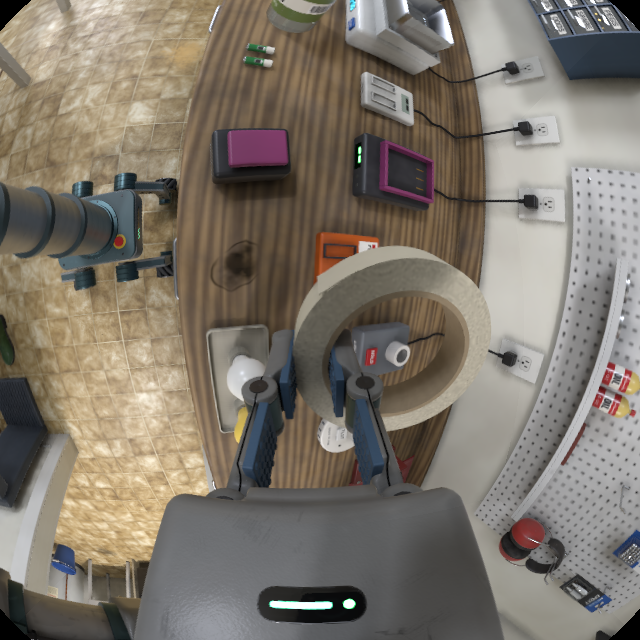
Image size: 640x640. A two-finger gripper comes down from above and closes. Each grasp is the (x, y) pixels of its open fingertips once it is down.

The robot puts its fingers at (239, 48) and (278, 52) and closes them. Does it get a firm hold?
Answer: Yes

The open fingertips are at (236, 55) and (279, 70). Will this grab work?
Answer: Yes

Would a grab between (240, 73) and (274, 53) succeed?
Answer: No

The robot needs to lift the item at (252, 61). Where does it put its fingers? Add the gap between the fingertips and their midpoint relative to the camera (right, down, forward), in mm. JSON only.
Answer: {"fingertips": [[238, 62], [275, 66]], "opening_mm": 64, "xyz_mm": [-105, -428, 273]}

